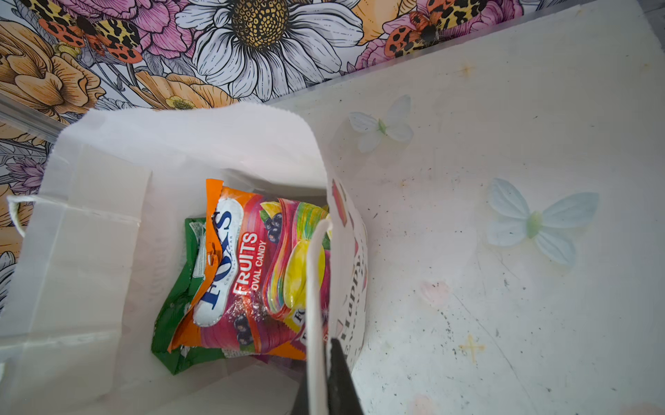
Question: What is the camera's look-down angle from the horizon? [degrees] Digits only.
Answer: 63

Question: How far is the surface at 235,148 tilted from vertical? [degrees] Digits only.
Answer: 2

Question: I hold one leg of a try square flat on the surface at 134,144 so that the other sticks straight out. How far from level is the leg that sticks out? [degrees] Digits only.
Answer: 3

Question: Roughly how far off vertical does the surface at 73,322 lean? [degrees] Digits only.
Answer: 8

